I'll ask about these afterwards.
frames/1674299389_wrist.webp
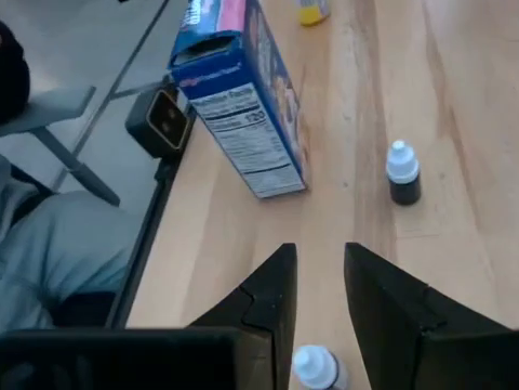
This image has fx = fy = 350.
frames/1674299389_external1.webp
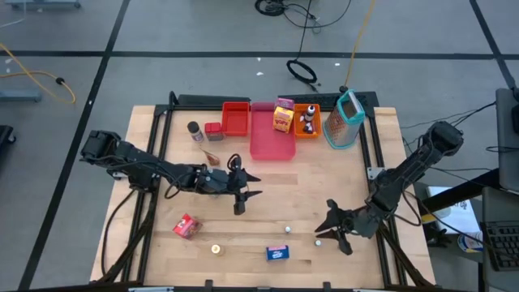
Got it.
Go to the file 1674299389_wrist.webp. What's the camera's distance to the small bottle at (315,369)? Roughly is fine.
about 149 millimeters
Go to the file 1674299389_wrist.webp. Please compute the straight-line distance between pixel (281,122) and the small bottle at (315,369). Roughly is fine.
about 137 millimeters
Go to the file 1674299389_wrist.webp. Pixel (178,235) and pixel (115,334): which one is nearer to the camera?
pixel (115,334)
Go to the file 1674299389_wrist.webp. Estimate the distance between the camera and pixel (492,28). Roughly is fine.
about 272 millimeters
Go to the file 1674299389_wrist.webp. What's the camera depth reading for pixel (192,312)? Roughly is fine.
about 238 millimeters
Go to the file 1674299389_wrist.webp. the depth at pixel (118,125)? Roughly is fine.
about 2173 millimeters
